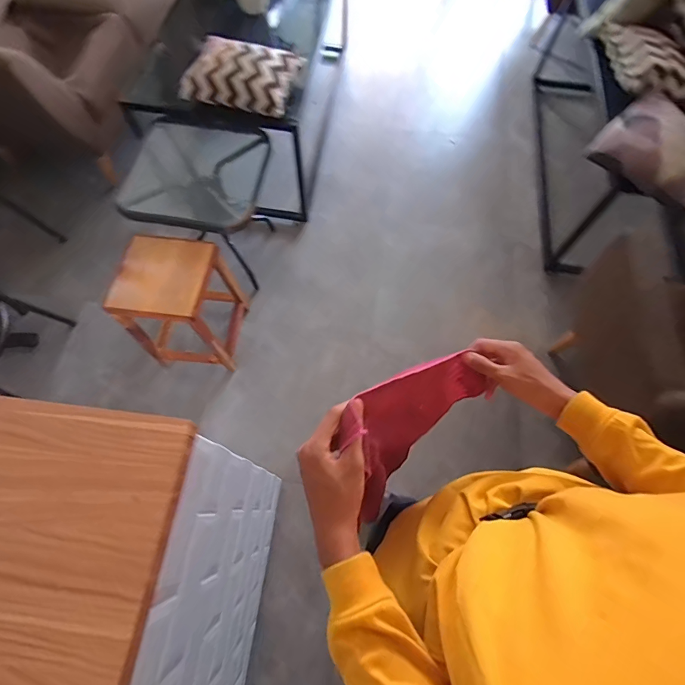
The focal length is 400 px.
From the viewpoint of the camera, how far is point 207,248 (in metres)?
1.217

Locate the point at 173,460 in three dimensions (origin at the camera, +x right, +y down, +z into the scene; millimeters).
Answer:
(-200, 139, 472)

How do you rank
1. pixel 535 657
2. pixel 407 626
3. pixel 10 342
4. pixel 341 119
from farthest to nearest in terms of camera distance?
pixel 341 119 > pixel 10 342 > pixel 407 626 > pixel 535 657

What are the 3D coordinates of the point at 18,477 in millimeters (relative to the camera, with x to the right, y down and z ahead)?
(-372, 155, 462)

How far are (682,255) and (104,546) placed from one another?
188.6cm

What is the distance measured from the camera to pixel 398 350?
149.5cm

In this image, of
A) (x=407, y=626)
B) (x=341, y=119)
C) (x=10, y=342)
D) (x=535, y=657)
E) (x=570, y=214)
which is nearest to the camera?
(x=535, y=657)

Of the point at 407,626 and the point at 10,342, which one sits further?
the point at 10,342

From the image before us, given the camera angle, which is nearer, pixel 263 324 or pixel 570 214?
pixel 263 324

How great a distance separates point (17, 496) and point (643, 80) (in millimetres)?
1800

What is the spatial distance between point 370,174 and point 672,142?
112.9 cm

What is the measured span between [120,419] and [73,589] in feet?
0.588

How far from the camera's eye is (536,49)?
2.142m

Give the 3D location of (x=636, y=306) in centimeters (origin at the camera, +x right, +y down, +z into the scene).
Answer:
(89.2, -11.1, 118.7)

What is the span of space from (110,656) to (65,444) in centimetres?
22.8

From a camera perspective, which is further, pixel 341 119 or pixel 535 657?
pixel 341 119

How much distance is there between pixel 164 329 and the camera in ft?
4.658

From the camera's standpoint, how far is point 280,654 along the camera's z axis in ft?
3.994

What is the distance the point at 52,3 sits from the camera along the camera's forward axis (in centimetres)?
176.0

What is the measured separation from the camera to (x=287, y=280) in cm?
170.1

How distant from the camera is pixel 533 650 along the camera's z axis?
0.226 metres

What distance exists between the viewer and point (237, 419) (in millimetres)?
1461

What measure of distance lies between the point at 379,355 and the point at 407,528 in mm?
965
